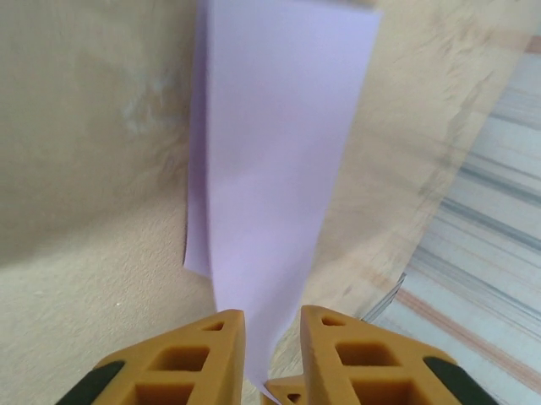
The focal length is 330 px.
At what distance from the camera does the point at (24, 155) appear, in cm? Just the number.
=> 7
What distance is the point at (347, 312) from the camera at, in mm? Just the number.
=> 431
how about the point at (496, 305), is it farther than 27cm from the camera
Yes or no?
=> yes
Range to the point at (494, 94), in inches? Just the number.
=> 19
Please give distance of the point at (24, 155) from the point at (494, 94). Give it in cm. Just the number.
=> 58
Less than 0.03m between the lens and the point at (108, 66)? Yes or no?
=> no
